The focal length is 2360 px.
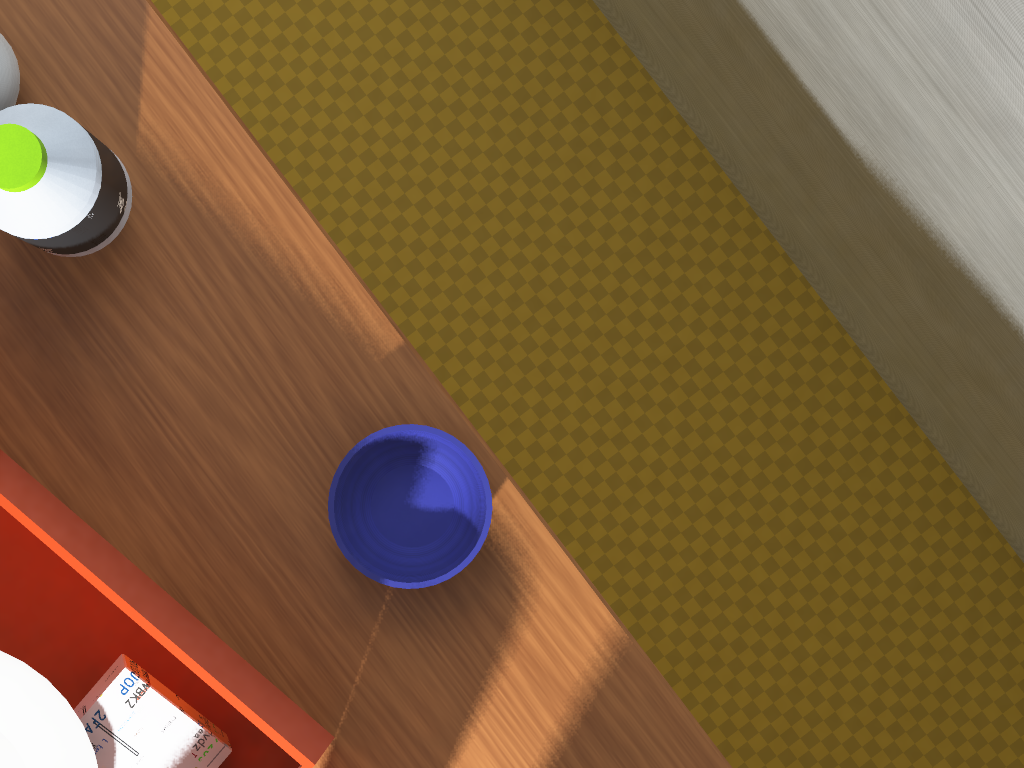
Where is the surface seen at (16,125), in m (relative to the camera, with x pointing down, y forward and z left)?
(-0.118, 1.081, 0.227)

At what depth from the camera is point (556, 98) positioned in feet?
6.401

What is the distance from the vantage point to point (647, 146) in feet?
6.395

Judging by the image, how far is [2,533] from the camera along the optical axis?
48.10 inches

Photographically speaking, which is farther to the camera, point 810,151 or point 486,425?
point 486,425

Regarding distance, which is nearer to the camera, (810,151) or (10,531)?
(10,531)

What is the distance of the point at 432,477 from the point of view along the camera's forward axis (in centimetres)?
122.2

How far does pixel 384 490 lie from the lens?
122.1 centimetres

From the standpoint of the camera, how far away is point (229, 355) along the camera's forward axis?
4.031 feet

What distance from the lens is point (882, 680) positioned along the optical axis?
1930 millimetres

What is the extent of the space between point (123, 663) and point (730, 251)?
886 millimetres

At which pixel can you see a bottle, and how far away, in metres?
(59, 183), 1.108 metres

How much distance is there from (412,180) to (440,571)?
31.24 inches

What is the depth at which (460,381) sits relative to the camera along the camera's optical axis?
1941 mm

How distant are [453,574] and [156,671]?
165 millimetres

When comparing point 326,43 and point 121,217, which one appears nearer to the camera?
point 121,217

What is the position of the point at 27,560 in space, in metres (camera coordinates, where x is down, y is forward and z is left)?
(0.091, 1.221, 0.250)

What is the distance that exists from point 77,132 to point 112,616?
0.258 meters
